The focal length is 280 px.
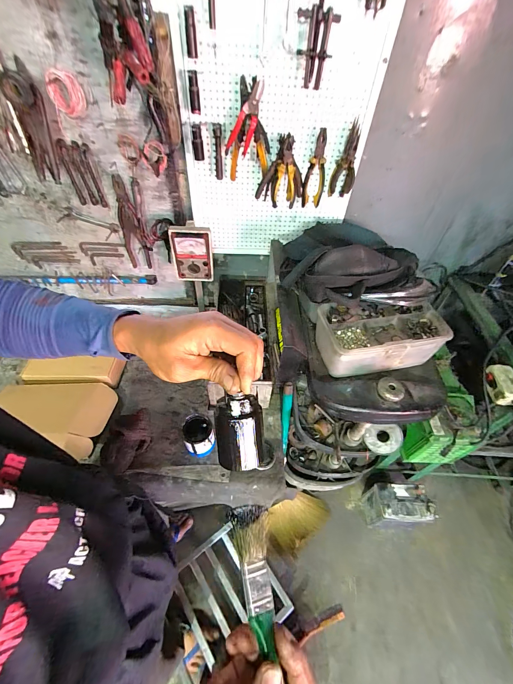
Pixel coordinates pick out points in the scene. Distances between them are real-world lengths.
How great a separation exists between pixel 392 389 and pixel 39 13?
1118mm

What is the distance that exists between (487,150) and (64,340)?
3.985 ft

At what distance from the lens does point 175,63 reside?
0.685 metres

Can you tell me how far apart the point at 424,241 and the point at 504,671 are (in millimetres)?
1497

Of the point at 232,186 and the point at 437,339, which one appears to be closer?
the point at 437,339

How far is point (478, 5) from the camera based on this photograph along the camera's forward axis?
0.624 metres

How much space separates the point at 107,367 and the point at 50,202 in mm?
551

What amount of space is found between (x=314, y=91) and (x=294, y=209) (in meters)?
0.294

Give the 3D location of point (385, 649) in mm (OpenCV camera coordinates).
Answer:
(462, 1102, 1017)

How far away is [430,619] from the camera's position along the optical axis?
41.66 inches

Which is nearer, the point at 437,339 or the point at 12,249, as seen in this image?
the point at 437,339

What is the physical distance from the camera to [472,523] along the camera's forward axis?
1.240 meters

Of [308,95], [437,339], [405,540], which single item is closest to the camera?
[437,339]

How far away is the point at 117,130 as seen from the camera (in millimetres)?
771

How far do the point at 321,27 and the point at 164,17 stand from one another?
0.336 meters

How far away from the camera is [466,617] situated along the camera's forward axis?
1.048m

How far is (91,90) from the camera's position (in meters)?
0.702

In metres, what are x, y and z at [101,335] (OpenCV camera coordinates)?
(-0.167, -0.007, 0.305)

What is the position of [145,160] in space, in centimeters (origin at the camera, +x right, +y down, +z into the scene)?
(-31.3, -51.4, 80.6)

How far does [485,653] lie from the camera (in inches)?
38.60

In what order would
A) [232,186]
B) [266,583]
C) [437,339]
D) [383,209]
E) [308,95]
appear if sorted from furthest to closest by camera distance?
[383,209]
[232,186]
[308,95]
[437,339]
[266,583]

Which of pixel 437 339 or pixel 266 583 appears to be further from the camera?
pixel 437 339

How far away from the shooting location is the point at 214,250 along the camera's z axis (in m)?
1.045
